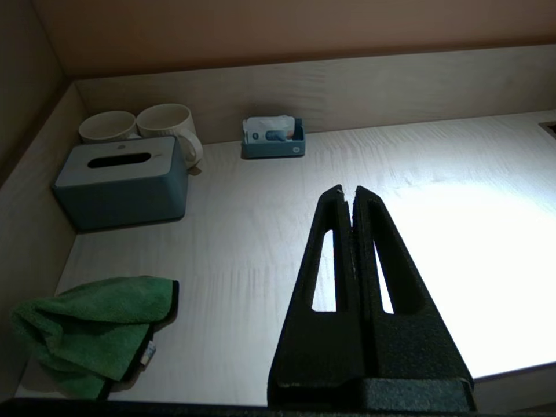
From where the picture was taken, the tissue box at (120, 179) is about 0.538 meters away.
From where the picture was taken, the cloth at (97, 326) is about 0.418 meters away.
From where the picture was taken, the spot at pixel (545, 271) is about 0.478 meters away.
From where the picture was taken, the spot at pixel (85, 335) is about 0.410 meters away.
